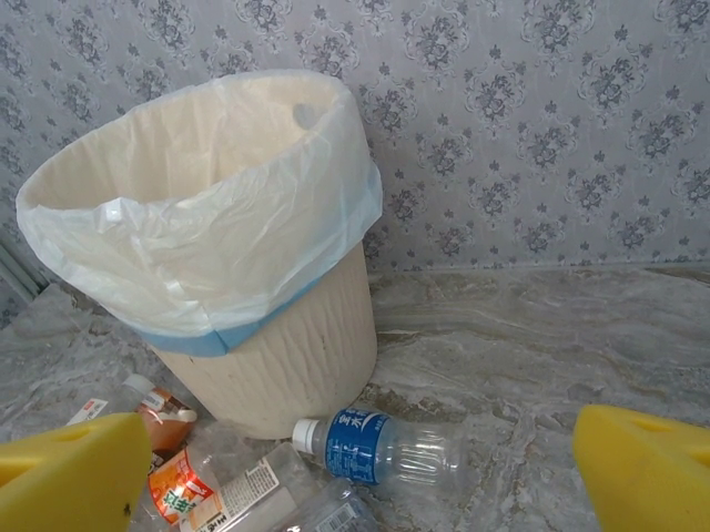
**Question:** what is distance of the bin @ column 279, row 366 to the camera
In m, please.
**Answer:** 0.374 meters.

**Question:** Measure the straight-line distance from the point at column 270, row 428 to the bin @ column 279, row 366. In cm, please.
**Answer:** 9.8 centimeters.

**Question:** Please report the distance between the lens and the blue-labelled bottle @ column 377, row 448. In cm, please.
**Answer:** 36.7 centimeters.

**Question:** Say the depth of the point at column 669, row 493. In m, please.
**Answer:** 0.067 meters.

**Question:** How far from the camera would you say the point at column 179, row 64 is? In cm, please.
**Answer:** 50.6 centimeters.

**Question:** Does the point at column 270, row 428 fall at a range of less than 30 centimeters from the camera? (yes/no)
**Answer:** No.

